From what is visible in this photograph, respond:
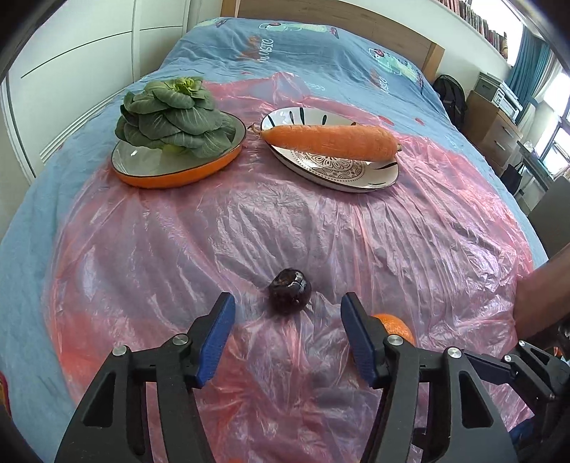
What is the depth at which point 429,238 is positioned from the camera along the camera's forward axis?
201 millimetres

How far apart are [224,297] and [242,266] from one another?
40 millimetres

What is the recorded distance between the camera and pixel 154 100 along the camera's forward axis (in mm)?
151

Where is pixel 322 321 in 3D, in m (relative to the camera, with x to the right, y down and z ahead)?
(0.025, 0.055, 0.142)

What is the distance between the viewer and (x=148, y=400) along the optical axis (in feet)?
0.268

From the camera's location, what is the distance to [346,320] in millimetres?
107

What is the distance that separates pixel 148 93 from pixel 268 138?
142mm

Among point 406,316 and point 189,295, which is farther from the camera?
point 406,316

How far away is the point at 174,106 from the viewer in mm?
160

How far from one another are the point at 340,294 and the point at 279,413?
0.094 m

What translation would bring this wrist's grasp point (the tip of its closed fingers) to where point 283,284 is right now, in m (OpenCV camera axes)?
(-0.002, -0.008, 0.004)

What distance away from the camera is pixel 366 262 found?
17.2 cm

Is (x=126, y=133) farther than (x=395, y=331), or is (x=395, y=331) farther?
(x=126, y=133)

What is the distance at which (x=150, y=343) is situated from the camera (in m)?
0.104

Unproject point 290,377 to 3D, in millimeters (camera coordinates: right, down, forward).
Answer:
(2, 83, 114)

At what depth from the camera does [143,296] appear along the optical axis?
120 mm

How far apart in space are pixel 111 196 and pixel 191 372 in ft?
0.636

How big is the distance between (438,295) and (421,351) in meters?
0.129

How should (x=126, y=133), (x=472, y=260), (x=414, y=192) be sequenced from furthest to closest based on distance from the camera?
(x=414, y=192)
(x=472, y=260)
(x=126, y=133)

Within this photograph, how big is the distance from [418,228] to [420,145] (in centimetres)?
25.9

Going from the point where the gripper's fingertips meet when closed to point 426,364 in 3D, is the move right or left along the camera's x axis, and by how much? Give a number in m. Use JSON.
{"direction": "right", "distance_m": 0.055}

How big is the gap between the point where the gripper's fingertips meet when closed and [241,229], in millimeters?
67

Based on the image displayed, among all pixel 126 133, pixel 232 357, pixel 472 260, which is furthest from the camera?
pixel 472 260

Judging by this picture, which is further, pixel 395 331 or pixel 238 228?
pixel 238 228

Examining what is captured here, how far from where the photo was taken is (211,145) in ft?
0.700

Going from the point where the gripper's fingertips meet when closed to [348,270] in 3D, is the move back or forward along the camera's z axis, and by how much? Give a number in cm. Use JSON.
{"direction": "forward", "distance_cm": 3.5}

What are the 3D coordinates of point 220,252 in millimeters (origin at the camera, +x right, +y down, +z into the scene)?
(-47, 8, 152)
